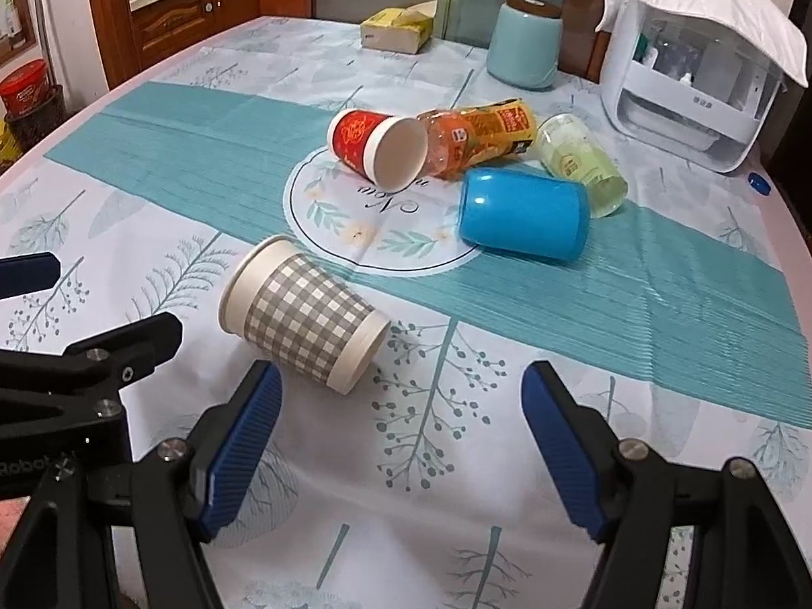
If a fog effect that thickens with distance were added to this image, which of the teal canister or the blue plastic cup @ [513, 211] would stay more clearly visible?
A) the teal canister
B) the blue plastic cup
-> B) the blue plastic cup
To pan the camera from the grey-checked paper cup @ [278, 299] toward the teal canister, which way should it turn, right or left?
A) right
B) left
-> A) right
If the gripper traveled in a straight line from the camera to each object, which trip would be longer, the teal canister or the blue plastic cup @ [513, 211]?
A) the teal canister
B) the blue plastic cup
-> A) the teal canister
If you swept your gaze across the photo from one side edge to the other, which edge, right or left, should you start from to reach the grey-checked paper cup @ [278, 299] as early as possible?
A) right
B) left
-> B) left
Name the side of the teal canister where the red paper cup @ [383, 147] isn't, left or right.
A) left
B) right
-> B) right
